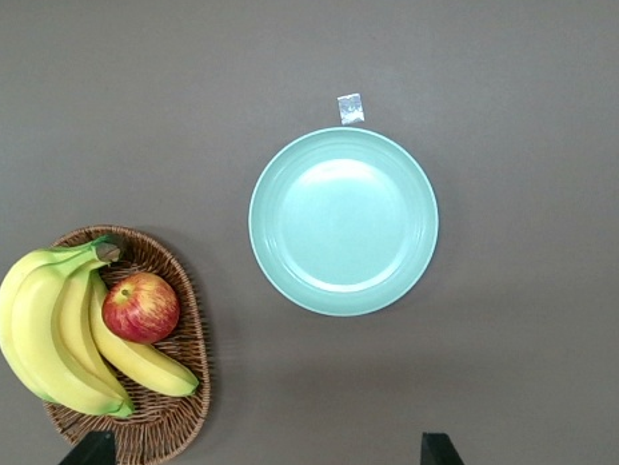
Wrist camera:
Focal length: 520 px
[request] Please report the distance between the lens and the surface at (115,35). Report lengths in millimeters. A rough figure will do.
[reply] ~573 millimetres
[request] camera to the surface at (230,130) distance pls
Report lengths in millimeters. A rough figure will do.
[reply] ~568 millimetres
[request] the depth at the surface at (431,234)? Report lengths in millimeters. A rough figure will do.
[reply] ~537 millimetres
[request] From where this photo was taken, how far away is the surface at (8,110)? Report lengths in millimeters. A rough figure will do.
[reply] ~592 millimetres
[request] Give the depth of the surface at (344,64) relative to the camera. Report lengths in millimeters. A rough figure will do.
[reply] ~551 millimetres
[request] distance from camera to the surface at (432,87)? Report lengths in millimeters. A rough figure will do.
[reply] ~543 millimetres
